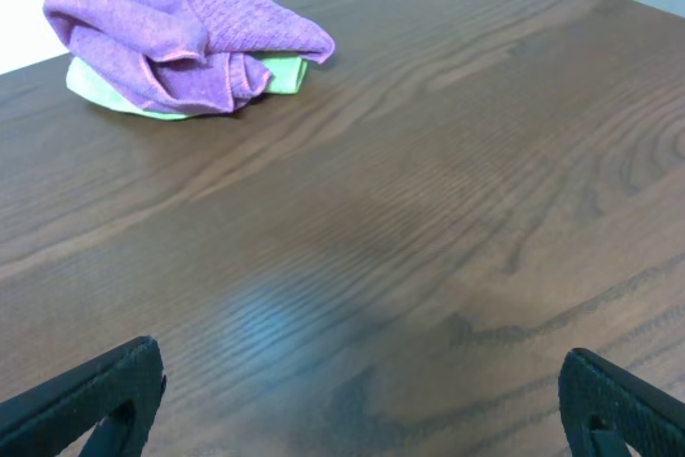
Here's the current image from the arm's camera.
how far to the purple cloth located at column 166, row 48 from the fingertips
Approximately 35.1 cm.
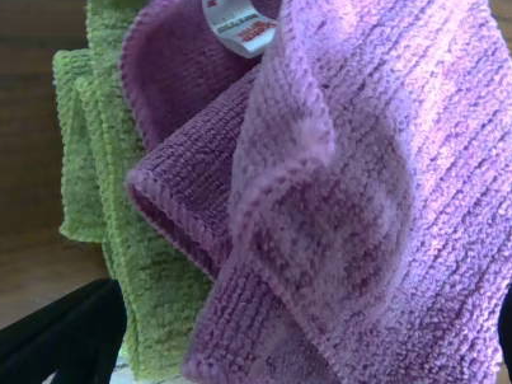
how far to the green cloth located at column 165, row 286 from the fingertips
Approximately 4.7 cm.
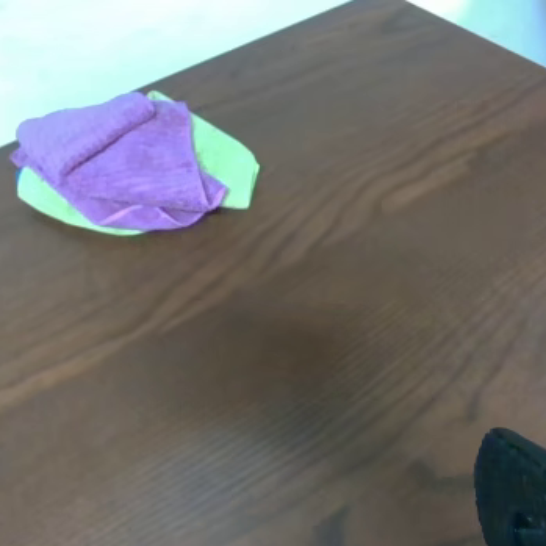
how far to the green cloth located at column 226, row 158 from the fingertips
Approximately 41.8 cm.
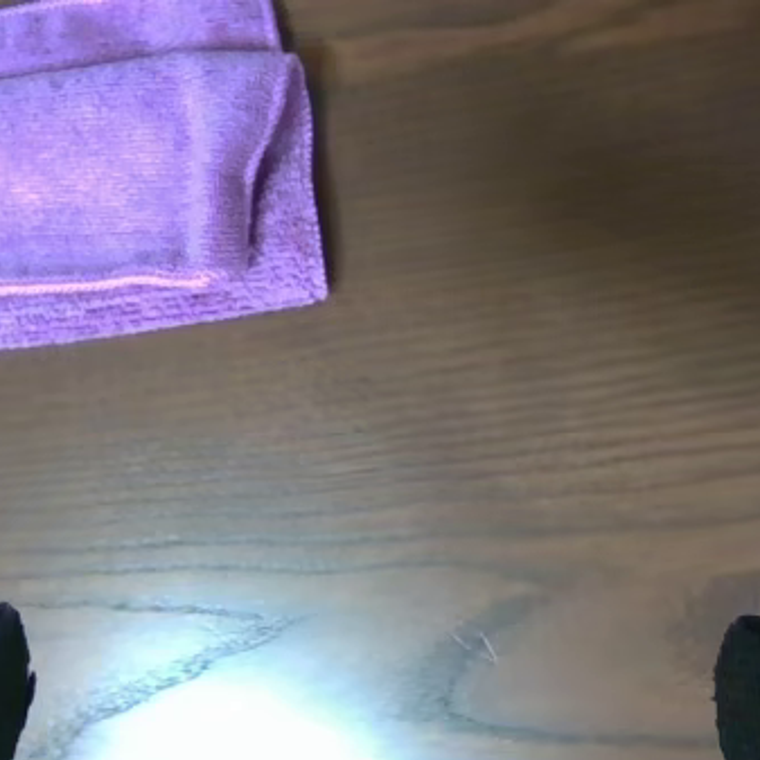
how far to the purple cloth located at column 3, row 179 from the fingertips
Approximately 23.5 cm.
